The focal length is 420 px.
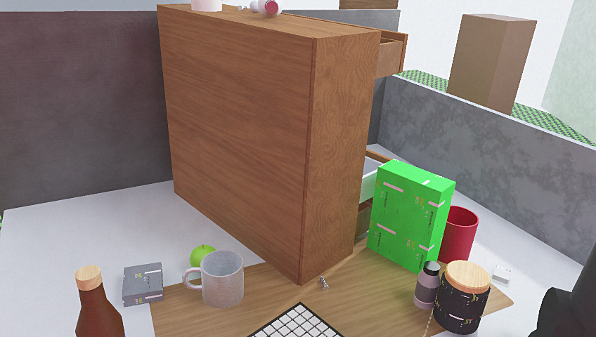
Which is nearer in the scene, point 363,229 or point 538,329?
point 538,329

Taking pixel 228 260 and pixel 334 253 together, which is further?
pixel 334 253

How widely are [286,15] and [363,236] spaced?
55.1cm

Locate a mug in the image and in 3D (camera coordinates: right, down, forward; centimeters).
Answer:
(219, 286), at (-14.6, 22.0, 78.2)

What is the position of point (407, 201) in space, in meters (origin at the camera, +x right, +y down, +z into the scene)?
(0.232, 0.069, 0.882)

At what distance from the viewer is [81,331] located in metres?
0.560

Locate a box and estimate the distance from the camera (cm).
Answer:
[409,214], 89.0 cm

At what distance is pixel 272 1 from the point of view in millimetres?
788

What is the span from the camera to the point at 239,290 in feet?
2.664

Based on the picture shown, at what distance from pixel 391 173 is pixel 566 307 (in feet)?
1.263

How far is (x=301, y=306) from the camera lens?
2.620 ft

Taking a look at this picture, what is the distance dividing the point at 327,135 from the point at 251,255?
0.366m

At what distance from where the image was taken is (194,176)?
1075 mm

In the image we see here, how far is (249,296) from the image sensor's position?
839mm

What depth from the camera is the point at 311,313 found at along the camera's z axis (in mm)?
784

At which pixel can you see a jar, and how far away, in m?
(462, 297), 0.735 m

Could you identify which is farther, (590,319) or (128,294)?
(128,294)

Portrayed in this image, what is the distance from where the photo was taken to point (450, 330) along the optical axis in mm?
772

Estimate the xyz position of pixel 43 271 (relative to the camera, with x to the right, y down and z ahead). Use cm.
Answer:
(-53.3, 21.6, 87.7)

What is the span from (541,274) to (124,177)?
3.571 feet
